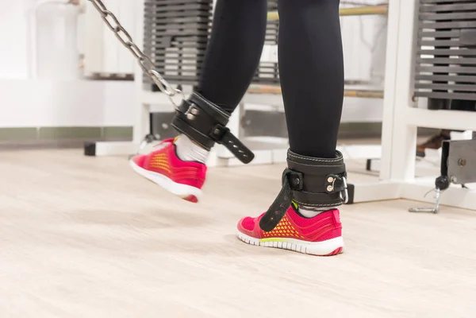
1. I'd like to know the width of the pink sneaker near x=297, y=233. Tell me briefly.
The physical width of the pink sneaker near x=297, y=233 comes out to 0.3 feet.
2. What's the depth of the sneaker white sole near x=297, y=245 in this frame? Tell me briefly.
In camera coordinates, the sneaker white sole near x=297, y=245 has a depth of 8.2 feet.
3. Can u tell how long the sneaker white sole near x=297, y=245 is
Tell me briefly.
At full length, the sneaker white sole near x=297, y=245 measures close to 0.8 feet.
